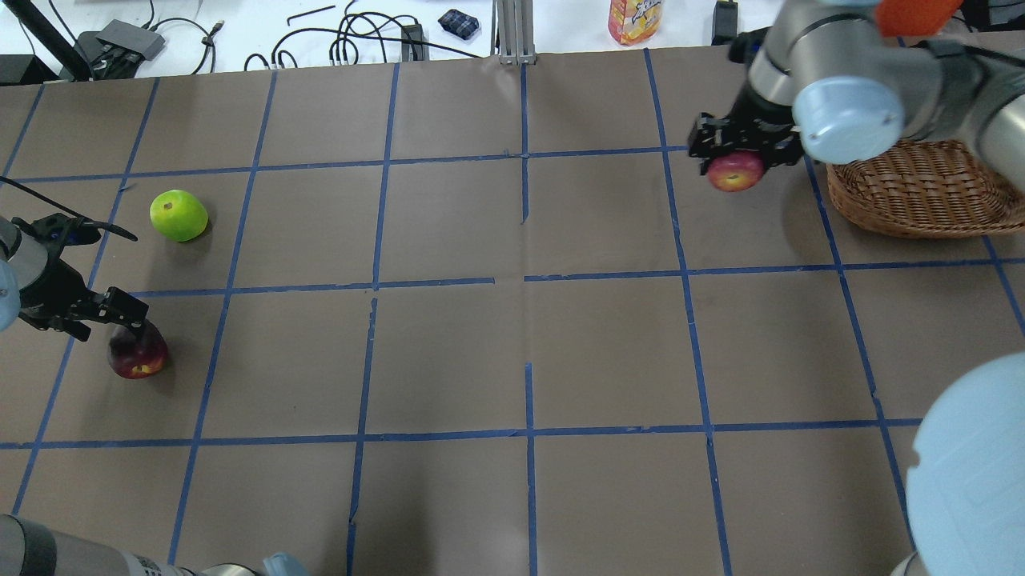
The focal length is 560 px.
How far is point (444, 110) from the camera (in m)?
1.036
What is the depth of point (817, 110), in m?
0.471
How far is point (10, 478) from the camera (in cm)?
79.9
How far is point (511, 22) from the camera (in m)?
0.984
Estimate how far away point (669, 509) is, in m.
0.737
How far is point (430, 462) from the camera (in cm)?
77.6
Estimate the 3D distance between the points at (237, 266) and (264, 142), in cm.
25.8
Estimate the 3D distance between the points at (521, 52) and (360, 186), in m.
0.389
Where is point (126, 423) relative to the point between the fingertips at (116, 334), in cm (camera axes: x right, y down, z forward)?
0.9, 13.3, 0.9
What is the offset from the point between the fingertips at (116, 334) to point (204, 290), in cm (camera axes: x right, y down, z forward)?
7.9, -6.3, 9.0
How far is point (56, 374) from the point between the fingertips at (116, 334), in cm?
14.9
